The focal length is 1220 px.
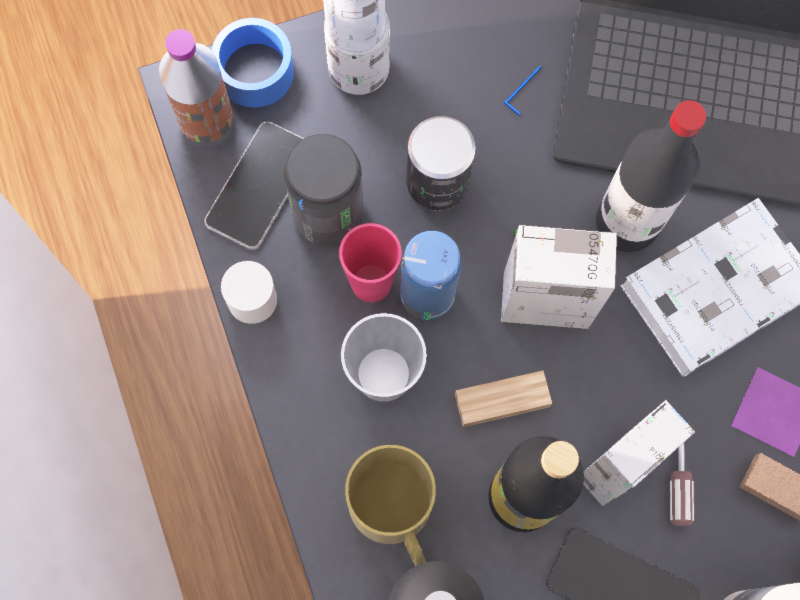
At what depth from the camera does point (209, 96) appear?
52.36 inches

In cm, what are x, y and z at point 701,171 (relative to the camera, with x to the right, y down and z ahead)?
(35.5, -15.1, 143.5)

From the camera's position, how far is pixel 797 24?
1.46m

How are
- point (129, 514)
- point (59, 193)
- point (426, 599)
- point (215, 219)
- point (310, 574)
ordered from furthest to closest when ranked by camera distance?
1. point (59, 193)
2. point (129, 514)
3. point (215, 219)
4. point (310, 574)
5. point (426, 599)

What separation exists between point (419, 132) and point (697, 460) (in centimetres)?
47.7

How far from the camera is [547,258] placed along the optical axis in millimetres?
1239

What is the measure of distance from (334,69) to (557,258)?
1.240 ft

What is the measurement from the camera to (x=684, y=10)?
4.844ft

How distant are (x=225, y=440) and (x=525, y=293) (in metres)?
1.01

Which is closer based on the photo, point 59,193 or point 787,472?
point 787,472

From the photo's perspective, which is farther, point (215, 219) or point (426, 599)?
point (215, 219)

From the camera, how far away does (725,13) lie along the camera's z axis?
1470 mm

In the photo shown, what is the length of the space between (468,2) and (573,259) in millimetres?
430

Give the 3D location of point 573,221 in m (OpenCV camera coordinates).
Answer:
(0.204, -0.092, 1.429)

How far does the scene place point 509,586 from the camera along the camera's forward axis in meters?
1.32

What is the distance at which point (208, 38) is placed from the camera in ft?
7.73

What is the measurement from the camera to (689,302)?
4.488 feet
